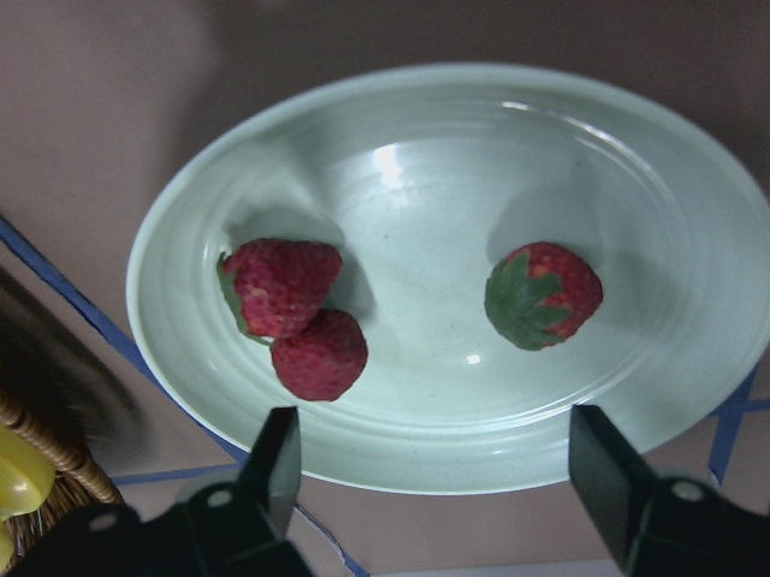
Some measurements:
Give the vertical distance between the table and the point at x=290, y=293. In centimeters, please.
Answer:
around 2.8 cm
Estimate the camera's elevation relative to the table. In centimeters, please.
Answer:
around 13.3 cm
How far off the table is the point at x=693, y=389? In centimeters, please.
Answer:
around 2.2 cm
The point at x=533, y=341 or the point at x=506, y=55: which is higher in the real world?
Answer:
the point at x=533, y=341
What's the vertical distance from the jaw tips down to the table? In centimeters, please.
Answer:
around 5.3 cm
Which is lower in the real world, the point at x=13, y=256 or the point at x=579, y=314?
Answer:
the point at x=13, y=256
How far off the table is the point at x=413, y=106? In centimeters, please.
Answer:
around 1.7 cm
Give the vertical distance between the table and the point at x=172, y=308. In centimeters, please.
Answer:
around 1.8 cm
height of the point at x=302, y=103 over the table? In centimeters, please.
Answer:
around 2.5 cm
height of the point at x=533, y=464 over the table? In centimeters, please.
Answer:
around 2.3 cm
